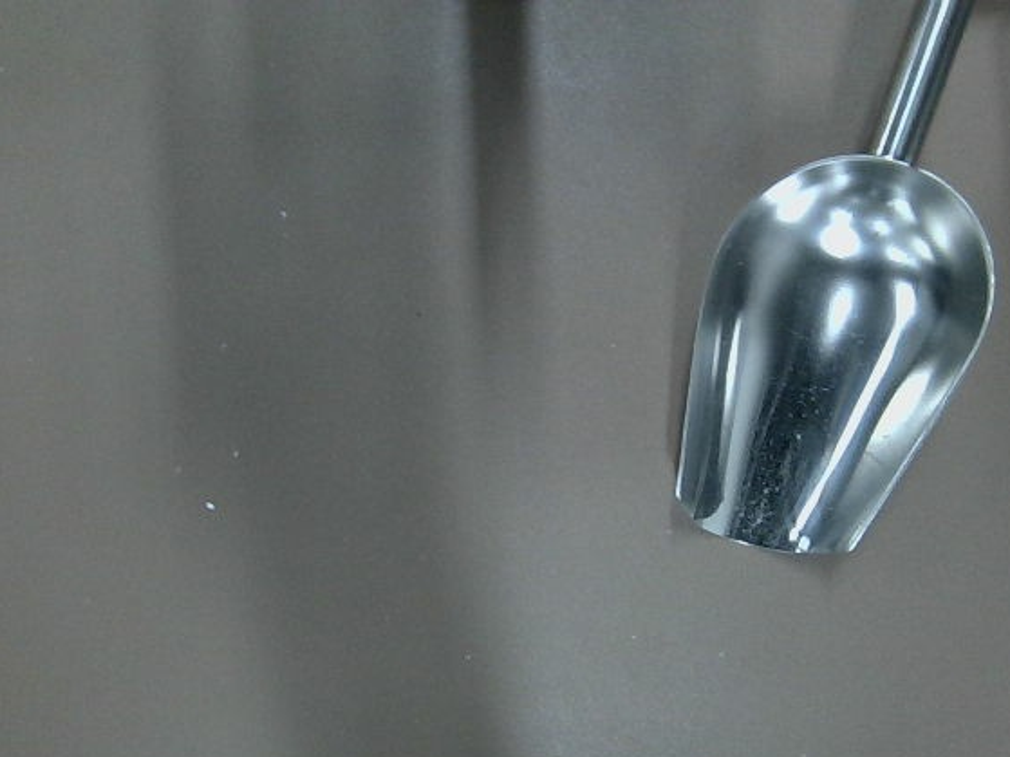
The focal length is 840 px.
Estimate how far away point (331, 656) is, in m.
0.337
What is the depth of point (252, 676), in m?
0.337
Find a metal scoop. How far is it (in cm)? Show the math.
Location: (848, 302)
Edges: (727, 233), (989, 310)
Size in the image = sqrt((989 - 727)^2 + (310 - 233)^2) = 273 px
Real size ≈ 9.4 cm
Distance from the camera = focal length * real size / size in the image = 840 * 9.4 / 273 = 28.9 cm
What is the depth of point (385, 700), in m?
0.338
